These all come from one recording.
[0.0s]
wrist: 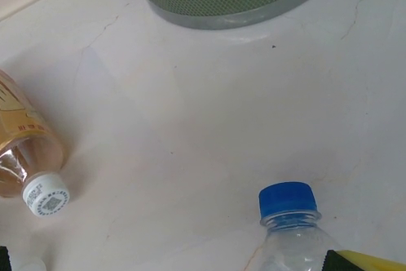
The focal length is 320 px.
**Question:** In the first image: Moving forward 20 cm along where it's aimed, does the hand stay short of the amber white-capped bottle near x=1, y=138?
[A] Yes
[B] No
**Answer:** B

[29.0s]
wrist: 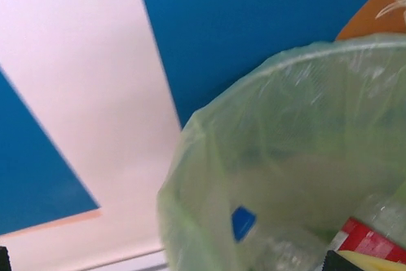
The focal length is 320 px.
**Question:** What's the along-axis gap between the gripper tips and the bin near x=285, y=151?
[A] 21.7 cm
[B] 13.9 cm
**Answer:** A

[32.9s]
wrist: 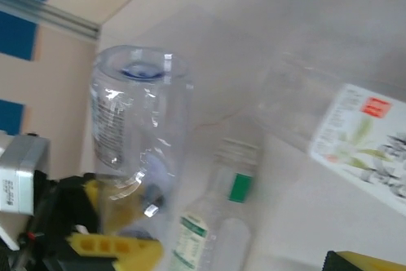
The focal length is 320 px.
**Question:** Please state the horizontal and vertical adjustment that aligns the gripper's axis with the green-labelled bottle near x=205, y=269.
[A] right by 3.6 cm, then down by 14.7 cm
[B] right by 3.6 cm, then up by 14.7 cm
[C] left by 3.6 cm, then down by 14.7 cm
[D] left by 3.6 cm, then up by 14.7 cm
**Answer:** A

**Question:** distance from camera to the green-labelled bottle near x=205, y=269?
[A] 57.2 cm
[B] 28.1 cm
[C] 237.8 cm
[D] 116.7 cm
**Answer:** B

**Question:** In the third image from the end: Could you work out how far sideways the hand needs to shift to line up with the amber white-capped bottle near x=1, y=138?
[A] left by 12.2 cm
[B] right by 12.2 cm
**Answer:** A

